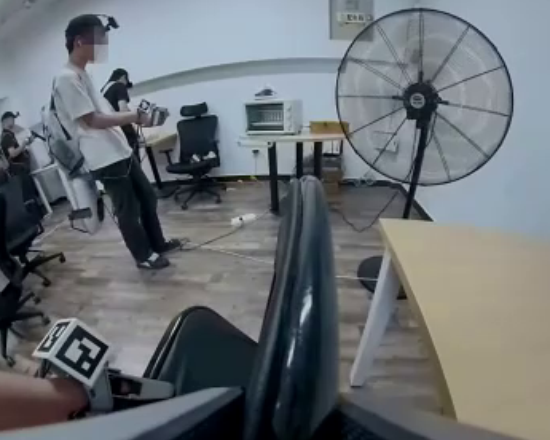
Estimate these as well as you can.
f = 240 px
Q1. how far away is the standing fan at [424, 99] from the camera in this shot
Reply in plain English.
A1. About 92 cm.

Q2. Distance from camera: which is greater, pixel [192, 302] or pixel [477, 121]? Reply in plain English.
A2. I'd go with pixel [192, 302].

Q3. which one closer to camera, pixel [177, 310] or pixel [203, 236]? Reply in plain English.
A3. Looks like pixel [177, 310].

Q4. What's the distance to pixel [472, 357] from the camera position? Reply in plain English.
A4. That's 24 cm.

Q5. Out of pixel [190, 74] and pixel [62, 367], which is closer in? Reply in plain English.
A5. The closer one is pixel [62, 367].

